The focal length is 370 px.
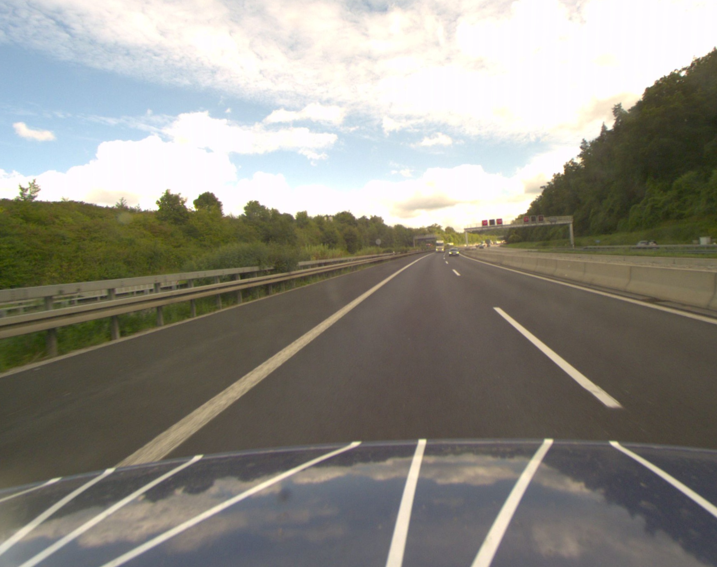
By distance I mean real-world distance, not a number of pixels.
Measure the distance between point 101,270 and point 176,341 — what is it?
4280cm

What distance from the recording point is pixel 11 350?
764 centimetres

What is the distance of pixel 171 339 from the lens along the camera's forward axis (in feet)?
28.0

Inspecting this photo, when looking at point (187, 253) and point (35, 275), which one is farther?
point (187, 253)

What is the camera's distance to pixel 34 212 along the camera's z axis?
43.6m

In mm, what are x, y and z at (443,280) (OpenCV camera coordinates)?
(4615, -203, 19274)

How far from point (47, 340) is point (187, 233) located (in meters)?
58.1

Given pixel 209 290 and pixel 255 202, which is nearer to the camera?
pixel 209 290

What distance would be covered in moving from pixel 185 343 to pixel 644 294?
1162 centimetres

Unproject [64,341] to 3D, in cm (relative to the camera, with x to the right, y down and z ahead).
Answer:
(-548, 105, 843)

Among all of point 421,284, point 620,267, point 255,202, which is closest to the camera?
point 620,267

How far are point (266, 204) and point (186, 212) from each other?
2074cm

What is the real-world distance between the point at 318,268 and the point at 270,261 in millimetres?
5412

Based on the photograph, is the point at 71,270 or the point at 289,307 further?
the point at 71,270

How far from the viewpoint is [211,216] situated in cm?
6467

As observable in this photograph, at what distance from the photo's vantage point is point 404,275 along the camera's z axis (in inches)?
906

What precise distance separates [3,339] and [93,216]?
210ft

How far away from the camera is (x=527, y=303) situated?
10206 millimetres

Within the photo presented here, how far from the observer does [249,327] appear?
9252 mm

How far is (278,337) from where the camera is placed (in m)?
8.04

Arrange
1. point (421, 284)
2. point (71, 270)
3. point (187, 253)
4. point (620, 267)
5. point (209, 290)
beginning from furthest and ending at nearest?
point (187, 253) > point (71, 270) > point (421, 284) > point (620, 267) > point (209, 290)

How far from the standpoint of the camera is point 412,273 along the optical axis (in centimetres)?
2506

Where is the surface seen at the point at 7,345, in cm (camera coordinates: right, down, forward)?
(-510, 87, 671)
